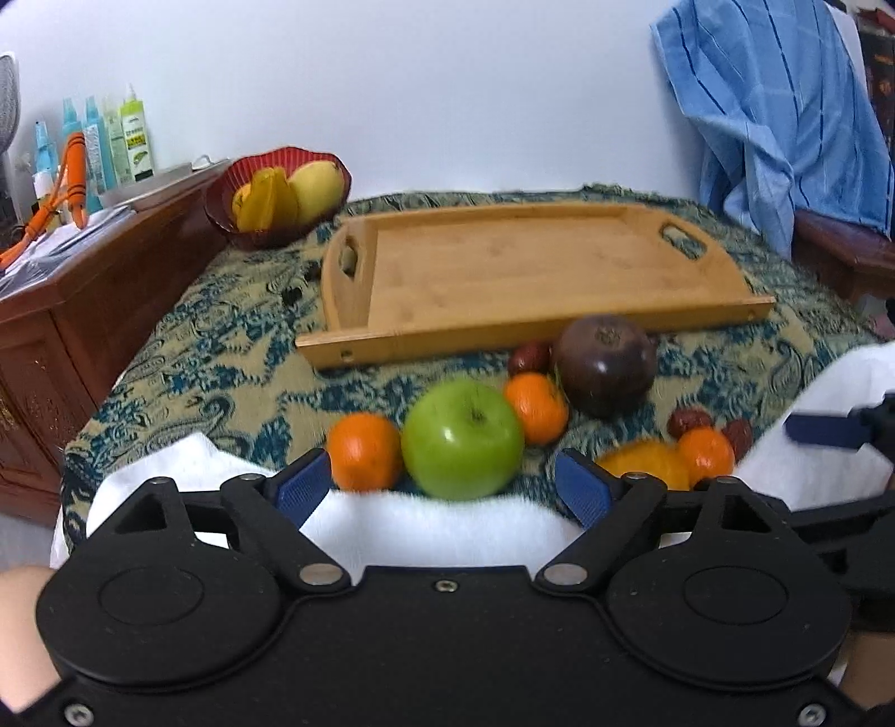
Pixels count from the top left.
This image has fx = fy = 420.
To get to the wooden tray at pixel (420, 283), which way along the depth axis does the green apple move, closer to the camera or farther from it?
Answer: Farther
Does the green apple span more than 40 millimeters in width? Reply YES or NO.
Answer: YES
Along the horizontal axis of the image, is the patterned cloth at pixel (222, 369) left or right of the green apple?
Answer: Left
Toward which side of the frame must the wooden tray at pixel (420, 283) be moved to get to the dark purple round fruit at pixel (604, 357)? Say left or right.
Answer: Right
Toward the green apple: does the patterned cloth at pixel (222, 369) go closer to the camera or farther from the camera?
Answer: Closer
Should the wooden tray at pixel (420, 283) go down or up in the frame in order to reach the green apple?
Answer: Down
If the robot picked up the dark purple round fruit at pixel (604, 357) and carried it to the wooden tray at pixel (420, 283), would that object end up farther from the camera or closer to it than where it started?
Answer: Farther
